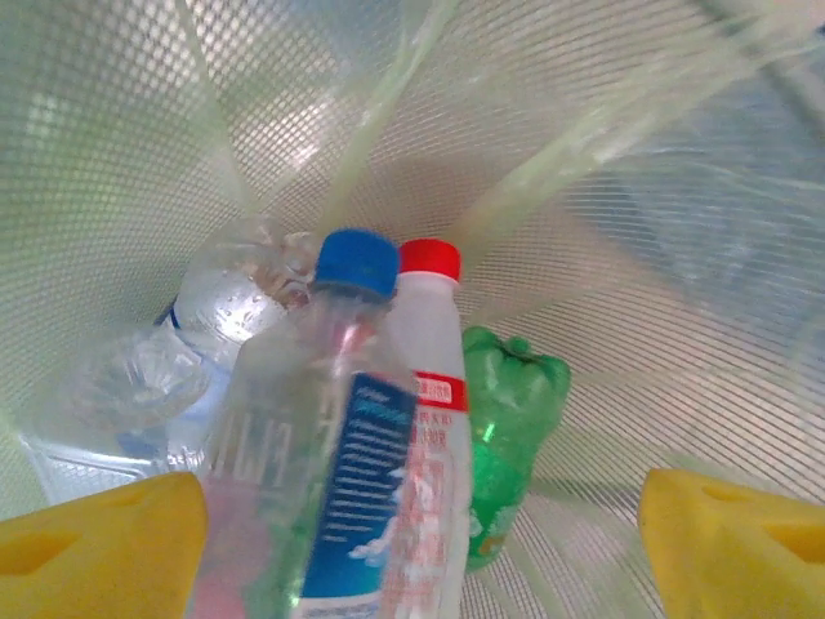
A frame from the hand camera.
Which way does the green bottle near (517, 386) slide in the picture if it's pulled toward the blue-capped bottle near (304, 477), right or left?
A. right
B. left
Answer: B
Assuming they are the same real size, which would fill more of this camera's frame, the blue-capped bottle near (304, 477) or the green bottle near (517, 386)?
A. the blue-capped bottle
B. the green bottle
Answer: A
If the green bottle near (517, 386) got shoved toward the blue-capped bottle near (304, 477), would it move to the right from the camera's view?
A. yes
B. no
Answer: B
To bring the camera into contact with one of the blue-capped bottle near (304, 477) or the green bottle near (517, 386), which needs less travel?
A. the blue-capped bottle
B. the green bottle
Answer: A
